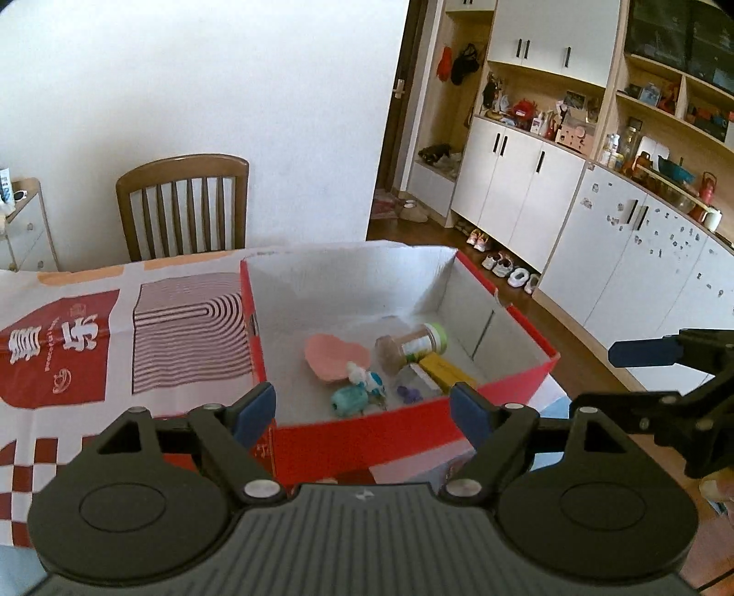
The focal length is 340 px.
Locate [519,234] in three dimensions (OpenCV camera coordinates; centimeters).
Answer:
(103.4, -47.2, 208.4)

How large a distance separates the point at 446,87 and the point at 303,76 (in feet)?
7.23

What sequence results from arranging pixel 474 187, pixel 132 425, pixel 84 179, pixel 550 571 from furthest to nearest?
pixel 474 187 > pixel 84 179 > pixel 132 425 > pixel 550 571

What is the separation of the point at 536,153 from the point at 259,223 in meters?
1.71

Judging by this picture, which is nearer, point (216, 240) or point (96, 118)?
point (96, 118)

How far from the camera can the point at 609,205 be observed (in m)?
1.45

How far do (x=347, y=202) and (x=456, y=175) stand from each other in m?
1.58

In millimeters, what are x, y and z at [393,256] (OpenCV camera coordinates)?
(37, -61, 417)

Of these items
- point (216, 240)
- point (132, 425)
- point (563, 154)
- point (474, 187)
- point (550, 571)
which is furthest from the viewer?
point (474, 187)

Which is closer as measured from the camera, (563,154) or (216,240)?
(216,240)

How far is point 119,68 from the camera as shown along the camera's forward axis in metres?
0.64

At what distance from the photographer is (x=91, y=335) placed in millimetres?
338

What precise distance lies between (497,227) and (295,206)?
157.8 centimetres

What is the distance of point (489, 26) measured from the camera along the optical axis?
201.5 cm

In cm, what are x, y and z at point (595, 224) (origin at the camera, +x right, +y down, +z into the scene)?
(129.2, -45.2, 155.9)

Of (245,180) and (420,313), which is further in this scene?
(245,180)

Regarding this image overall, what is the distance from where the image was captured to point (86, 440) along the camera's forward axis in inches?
9.45

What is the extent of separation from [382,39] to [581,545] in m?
1.35

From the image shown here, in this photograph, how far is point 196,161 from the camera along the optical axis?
0.93m

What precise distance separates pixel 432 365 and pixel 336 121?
104.5cm

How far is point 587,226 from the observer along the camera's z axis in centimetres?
160.6

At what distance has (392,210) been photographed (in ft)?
9.18

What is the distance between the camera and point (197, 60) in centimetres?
75.9
